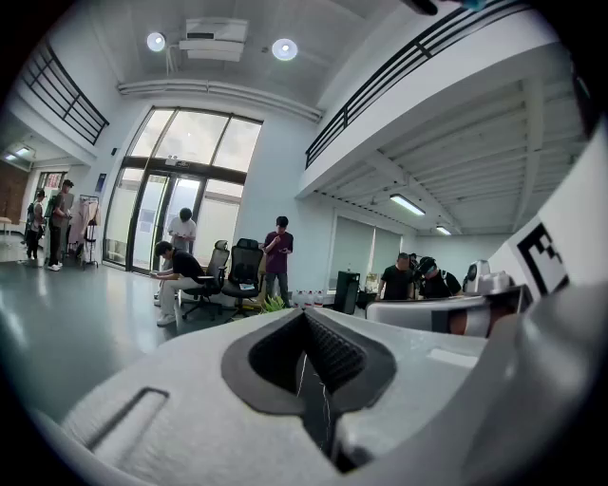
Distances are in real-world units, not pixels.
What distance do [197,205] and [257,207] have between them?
4.607 ft

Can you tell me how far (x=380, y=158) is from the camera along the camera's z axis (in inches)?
65.69

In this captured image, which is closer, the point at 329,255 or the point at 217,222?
the point at 217,222

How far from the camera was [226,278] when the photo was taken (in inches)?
93.53

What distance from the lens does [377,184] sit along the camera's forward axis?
8.366 ft

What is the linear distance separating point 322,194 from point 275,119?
95.59 inches

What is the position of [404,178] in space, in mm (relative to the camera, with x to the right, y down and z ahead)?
(1602, -993, 1913)

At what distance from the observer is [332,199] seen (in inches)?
145.64

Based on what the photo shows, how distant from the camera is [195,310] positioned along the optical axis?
5.894 feet

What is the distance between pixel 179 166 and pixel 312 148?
321.3 centimetres

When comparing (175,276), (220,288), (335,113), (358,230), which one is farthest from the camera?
(358,230)

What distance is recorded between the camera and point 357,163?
6.706ft

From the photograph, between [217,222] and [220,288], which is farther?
[217,222]

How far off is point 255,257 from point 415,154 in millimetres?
2859

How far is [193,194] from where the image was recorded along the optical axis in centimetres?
270.1

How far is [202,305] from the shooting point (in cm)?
183.0

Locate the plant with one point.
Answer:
[273,304]

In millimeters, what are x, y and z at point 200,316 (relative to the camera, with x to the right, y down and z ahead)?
(-1513, 1117, 1697)
